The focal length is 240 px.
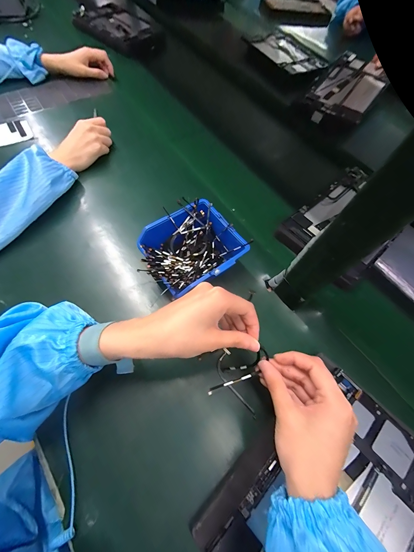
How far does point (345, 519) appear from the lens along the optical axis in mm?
166

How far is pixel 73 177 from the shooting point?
41.6 cm

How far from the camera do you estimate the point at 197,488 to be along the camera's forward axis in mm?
259

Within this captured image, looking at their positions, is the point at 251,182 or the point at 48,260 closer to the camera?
the point at 48,260

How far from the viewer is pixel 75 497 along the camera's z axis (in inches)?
9.63

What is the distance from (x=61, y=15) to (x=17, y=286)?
1.072 meters

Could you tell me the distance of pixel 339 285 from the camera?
397mm

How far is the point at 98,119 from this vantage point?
1.475 feet

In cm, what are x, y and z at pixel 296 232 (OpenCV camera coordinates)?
(15.3, -7.5, 40.6)

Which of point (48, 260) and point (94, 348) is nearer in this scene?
point (94, 348)

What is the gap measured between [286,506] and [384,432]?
18.4cm

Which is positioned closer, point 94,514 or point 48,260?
point 94,514

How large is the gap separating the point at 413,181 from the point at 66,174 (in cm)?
46.2

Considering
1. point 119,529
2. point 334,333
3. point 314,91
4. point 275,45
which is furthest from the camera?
point 275,45

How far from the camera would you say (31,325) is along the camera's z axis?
0.707 ft

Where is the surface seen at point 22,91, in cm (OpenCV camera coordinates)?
(-42.3, -42.5, 54.5)

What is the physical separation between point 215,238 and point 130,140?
0.337m

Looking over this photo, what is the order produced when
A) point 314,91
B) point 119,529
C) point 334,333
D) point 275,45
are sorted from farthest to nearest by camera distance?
point 275,45 > point 314,91 > point 334,333 > point 119,529

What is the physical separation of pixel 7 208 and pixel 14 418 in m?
0.305

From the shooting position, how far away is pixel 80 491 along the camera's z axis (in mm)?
248

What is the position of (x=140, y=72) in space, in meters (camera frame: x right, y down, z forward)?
(-0.191, -0.586, 0.684)

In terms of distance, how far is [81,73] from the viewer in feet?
1.833

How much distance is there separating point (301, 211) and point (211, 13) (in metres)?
0.987
